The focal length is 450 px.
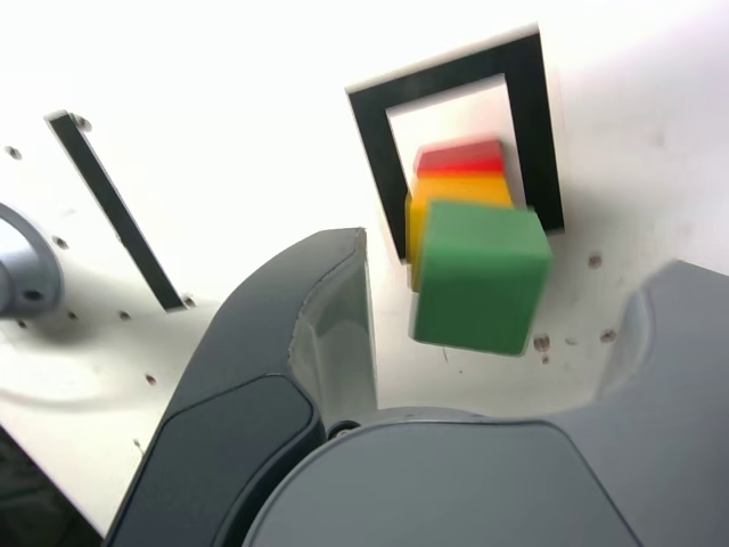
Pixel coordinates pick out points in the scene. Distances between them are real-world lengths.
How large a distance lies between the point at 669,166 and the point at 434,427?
232 millimetres

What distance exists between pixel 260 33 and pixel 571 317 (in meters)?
0.24

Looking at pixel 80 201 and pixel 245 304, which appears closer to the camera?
pixel 245 304

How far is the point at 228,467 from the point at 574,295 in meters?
0.26

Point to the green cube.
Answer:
[478, 275]

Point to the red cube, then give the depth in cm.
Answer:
(461,155), 21.9 cm

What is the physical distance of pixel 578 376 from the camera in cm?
29.8

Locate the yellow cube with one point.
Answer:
[455,189]

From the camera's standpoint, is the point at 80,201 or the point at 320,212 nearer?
the point at 320,212

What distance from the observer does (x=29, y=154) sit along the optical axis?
0.963ft

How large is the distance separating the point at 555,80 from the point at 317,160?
0.13 metres

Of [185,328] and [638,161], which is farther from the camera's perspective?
[185,328]

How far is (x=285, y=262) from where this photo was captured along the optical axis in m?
0.10

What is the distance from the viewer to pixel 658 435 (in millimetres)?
58

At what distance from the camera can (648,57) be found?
0.666ft

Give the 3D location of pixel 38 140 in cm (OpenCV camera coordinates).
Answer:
(-21.1, -8.7, 28.7)

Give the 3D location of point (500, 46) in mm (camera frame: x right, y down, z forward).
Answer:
(67, -110, 212)

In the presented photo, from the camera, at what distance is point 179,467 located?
6.4 centimetres

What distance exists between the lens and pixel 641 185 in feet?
0.76

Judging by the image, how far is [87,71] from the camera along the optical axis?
25.8 centimetres
